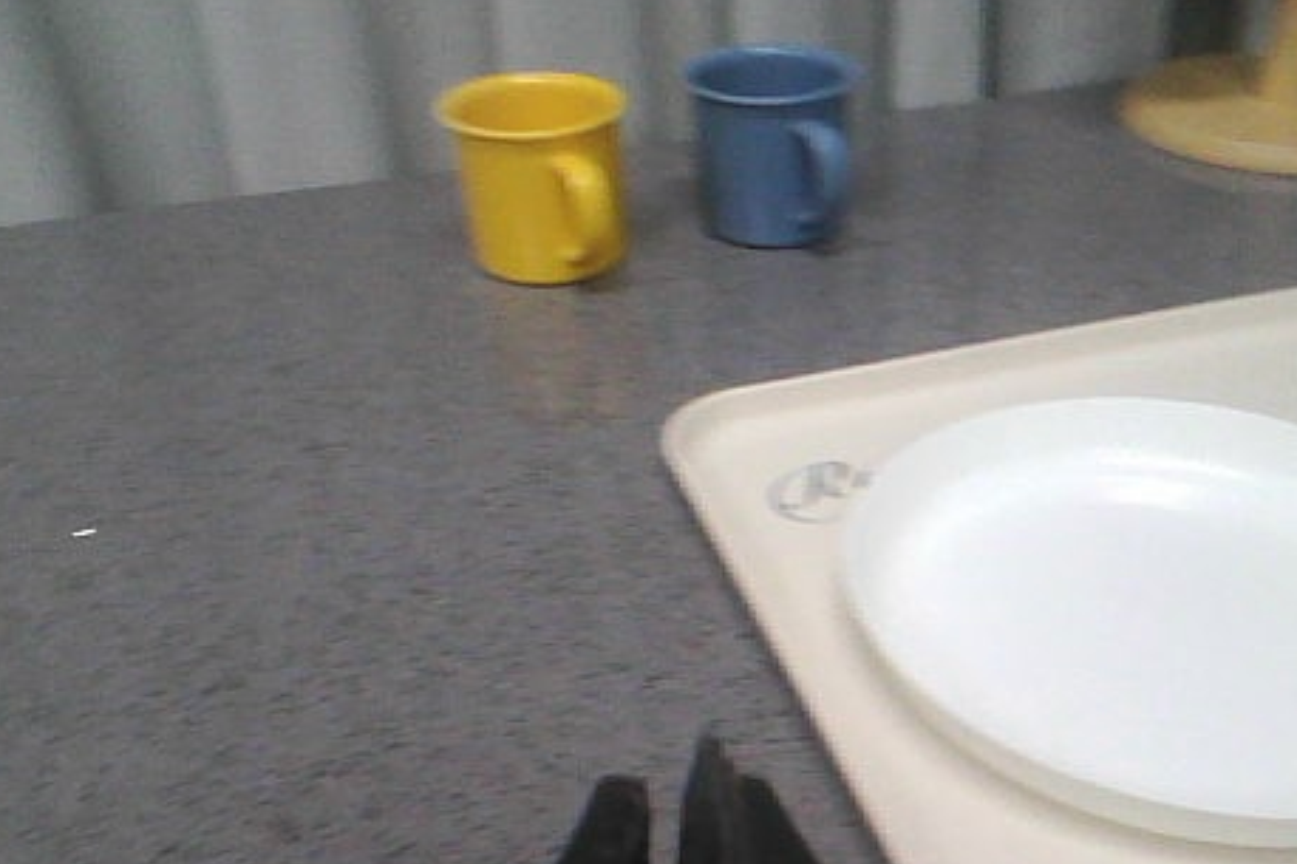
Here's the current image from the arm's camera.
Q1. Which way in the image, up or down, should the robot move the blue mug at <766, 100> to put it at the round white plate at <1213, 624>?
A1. Down.

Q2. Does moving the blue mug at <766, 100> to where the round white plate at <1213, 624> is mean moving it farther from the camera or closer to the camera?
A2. Closer.

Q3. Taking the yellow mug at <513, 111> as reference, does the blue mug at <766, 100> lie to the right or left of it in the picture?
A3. Right.

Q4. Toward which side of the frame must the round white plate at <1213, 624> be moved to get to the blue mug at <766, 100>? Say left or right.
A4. Left.

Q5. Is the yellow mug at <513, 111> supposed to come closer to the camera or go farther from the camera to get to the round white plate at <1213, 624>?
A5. Closer.

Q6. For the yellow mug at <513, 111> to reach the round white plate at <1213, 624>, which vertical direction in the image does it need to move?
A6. Down.

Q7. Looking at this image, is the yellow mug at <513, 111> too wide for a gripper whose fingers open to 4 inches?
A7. No.

